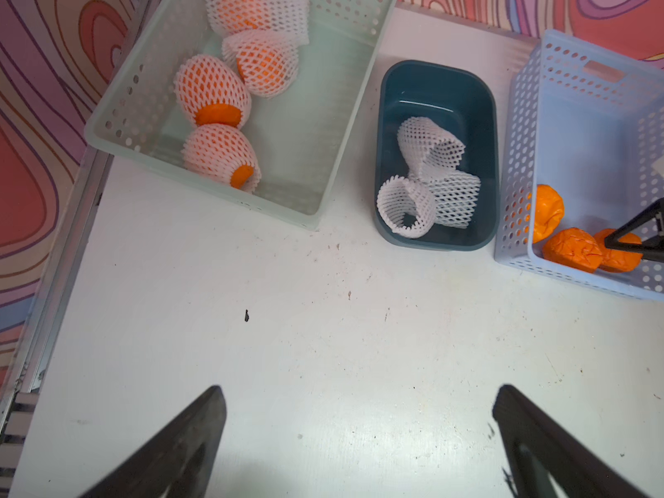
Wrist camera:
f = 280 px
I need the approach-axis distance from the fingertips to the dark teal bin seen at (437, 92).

About 41.1 centimetres.

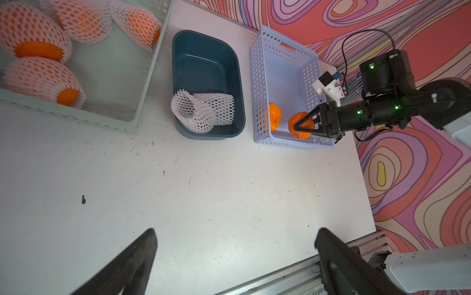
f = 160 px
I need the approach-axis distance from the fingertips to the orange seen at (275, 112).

About 39.0 centimetres.

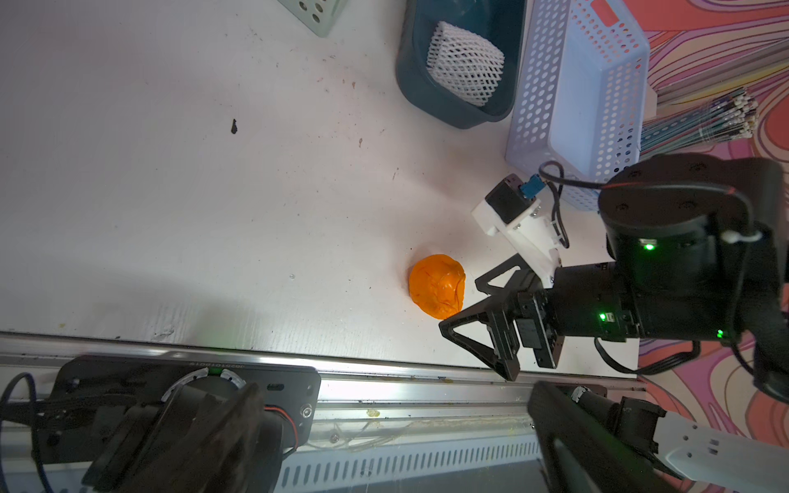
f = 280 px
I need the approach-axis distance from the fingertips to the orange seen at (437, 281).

About 20.6 centimetres.

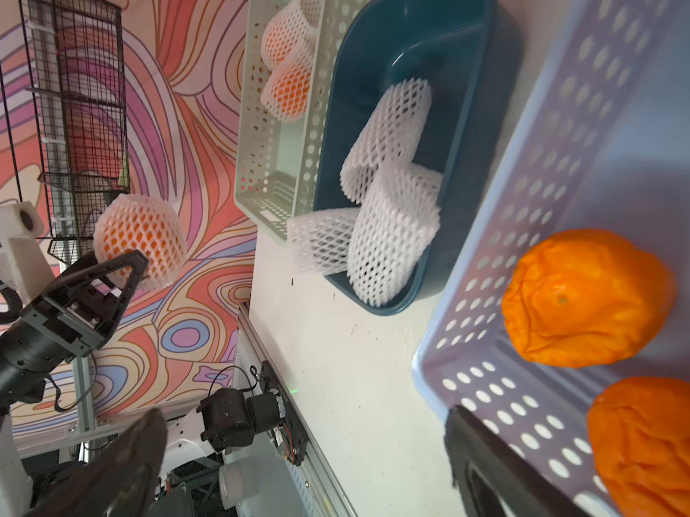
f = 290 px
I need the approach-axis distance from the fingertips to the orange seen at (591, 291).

About 6.0 centimetres.

